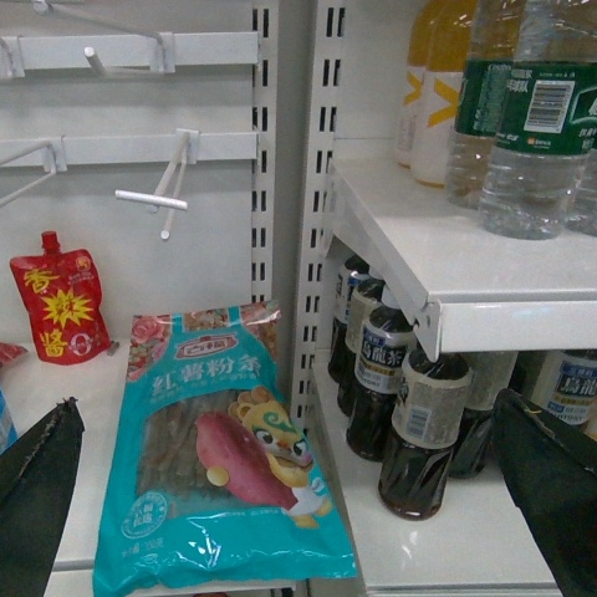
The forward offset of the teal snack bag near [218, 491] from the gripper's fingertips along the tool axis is eight inches.
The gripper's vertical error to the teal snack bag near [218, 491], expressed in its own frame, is eleven inches down.
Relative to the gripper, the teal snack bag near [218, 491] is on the left.
